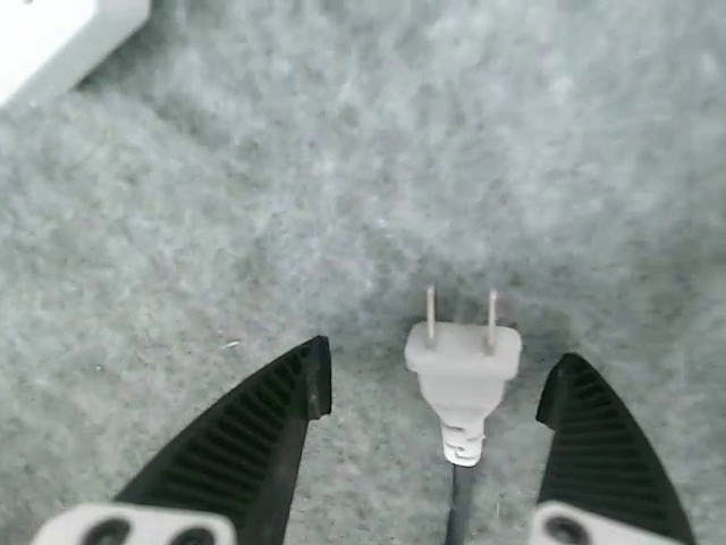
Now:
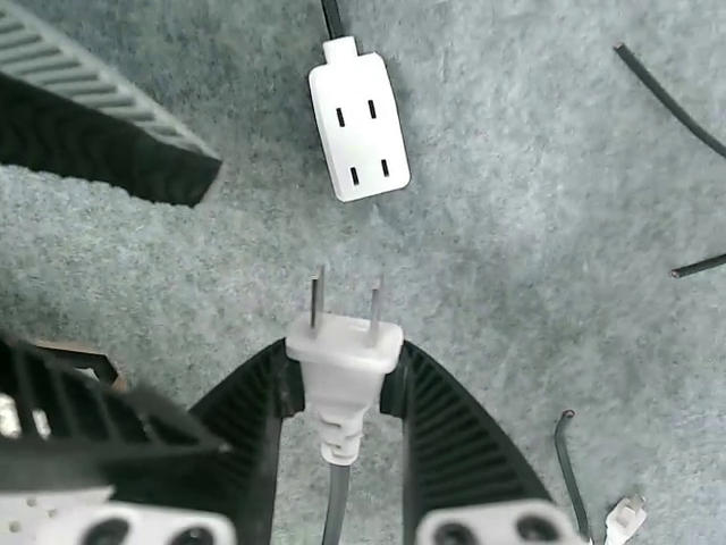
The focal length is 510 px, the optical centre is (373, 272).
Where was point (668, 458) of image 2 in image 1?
out of view
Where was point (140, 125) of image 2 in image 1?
moved
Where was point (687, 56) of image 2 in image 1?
out of view
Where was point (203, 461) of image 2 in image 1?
on the gripper
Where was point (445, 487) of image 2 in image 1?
on the gripper
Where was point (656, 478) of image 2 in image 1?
out of view
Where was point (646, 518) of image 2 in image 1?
out of view
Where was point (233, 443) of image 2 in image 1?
on the gripper
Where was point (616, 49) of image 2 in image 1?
out of view
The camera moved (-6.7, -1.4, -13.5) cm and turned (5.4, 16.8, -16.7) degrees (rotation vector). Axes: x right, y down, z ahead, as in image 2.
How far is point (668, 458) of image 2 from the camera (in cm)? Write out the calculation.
Same point in image 1: out of view, so can't triangulate
Depth by eye ~ 29.1 cm
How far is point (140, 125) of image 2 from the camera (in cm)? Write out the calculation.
Same point in image 1: it moved, so can't triangulate
Depth by eye ~ 9.7 cm
